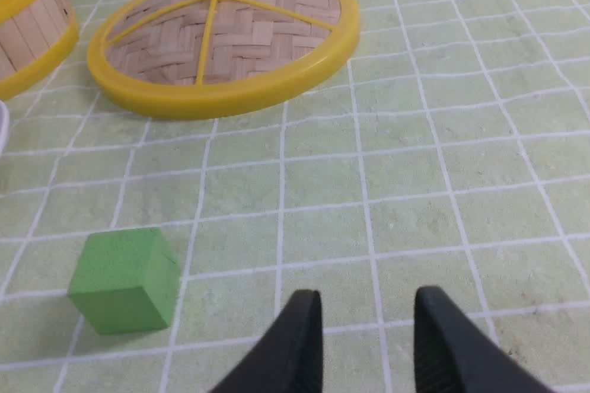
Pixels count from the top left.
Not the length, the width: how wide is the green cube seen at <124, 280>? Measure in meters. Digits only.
0.052
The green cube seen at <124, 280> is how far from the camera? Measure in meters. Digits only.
0.235
